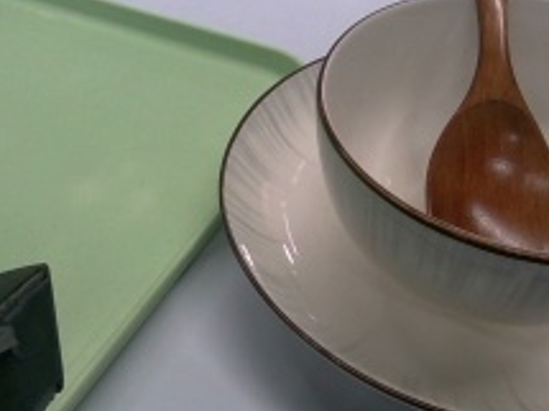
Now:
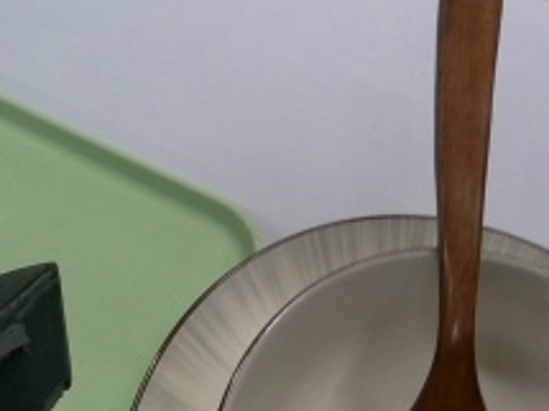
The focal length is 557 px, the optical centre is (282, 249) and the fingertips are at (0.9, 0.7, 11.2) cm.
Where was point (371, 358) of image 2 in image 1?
[420, 110]
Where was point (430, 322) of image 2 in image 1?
[472, 46]
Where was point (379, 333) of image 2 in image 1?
[426, 83]
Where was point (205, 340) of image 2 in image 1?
[276, 122]
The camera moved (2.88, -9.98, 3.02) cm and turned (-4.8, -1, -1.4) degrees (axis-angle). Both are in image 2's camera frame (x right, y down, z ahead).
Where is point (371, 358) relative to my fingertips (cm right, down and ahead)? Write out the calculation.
Same point in image 1: (420, 110)
Lens distortion: small
With the camera's turn undone = (420, 110) rotated by (4.8, 1, 1.4) degrees = (438, 62)
Shift in y = 62 − 358 = -296 px
Pixels from centre = 62 − 249 = -187 px
Depth = (focal length × move down − pixels from centre × move ahead) ÷ shift = (557 × (-9.98) − (-187) × 3.02) ÷ (-296) = (-5558.86 − (-564.74)) ÷ (-296) = -4994.12 ÷ (-296) = 16.9 cm
Right of the camera = (x − centre x) × depth ÷ focal length = (371 − 282) × 16.9 ÷ 557 = 2.7 cm
Down from the camera = (y − centre y) × depth ÷ focal length = (358 − 249) × 16.9 ÷ 557 = 3.3 cm
Offset = (right, down, depth) − fingertips = (2.7, 3.3, 16.9) − (0.9, 0.7, 11.2) = (1.8, 2.6, 5.7) cm
Between the fingers? no
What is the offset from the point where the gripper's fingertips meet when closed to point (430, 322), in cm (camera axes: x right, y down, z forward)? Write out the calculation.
Same point in image 1: (472, 46)
Lens distortion: small
With the camera's turn undone = (472, 46) rotated by (4.8, 1, 1.4) degrees = (496, -5)
Shift in y = -5 − 322 = -327 px
Pixels from centre = -5 − 249 = -254 px
Depth = (focal length × move down − pixels from centre × move ahead) ÷ shift = (557 × (-9.98) − (-254) × 3.02) ÷ (-327) = (-5558.86 − (-767.08)) ÷ (-327) = -4791.78 ÷ (-327) = 14.7 cm
Right of the camera = (x − centre x) × depth ÷ focal length = (430 − 282) × 14.7 ÷ 557 = 3.9 cm
Down from the camera = (y − centre y) × depth ÷ focal length = (322 − 249) × 14.7 ÷ 557 = 1.9 cm
Offset = (right, down, depth) − fingertips = (3.9, 1.9, 14.7) − (0.9, 0.7, 11.2) = (3.0, 1.2, 3.5) cm
Between the fingers? no
